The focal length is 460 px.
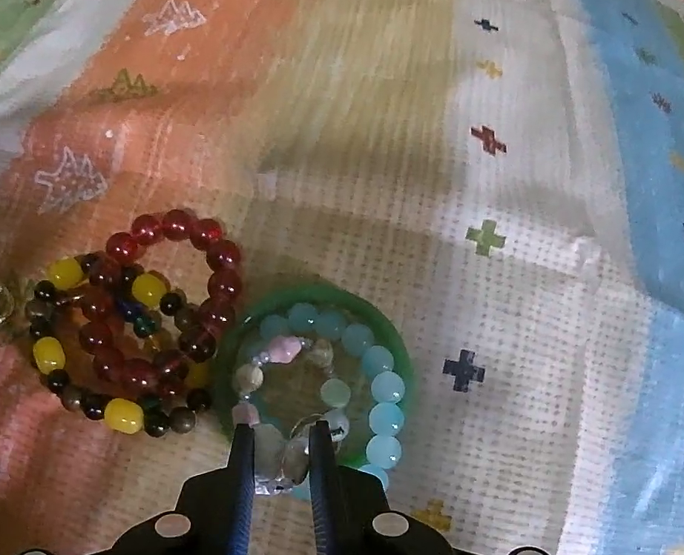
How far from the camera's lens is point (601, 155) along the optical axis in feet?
0.719

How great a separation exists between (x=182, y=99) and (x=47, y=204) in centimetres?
8.6

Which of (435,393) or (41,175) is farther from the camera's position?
(41,175)

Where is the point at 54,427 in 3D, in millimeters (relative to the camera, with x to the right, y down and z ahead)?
(-112, 57, 146)

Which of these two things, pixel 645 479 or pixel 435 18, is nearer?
pixel 645 479

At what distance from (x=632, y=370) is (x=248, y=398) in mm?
164

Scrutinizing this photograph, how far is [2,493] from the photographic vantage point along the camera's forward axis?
0.130m

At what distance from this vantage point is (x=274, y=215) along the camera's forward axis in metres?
0.187

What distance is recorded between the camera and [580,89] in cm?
24.1

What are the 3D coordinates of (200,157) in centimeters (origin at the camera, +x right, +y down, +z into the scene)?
(-6.3, -5.6, 19.6)

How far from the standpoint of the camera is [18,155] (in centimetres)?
19.0

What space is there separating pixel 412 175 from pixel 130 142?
13.3cm

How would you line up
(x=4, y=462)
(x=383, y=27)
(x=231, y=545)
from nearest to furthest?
1. (x=231, y=545)
2. (x=4, y=462)
3. (x=383, y=27)

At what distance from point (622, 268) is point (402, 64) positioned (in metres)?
0.153

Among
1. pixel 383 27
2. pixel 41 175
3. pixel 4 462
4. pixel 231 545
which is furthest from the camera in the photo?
pixel 383 27

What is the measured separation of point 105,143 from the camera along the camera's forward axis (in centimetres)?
19.7

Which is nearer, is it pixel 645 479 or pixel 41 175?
pixel 645 479

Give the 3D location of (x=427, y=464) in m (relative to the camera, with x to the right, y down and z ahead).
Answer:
(0.032, 0.066, 0.153)

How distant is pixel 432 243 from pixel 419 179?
0.031 m

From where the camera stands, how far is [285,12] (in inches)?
9.65

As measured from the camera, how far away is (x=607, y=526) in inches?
5.75

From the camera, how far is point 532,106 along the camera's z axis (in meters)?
0.226
